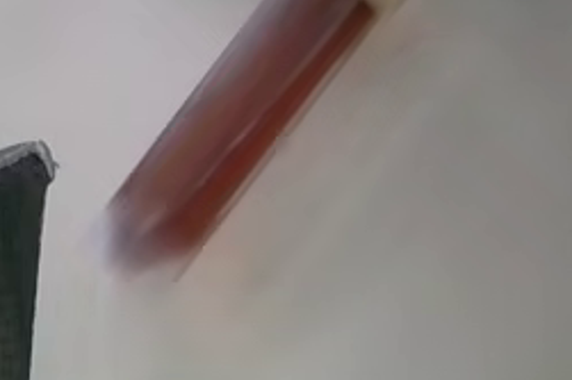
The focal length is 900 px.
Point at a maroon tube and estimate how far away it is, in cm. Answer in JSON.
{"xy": [229, 89], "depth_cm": 23.9}
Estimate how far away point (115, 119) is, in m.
0.262
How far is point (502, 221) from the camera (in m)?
0.231
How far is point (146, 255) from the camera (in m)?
0.244
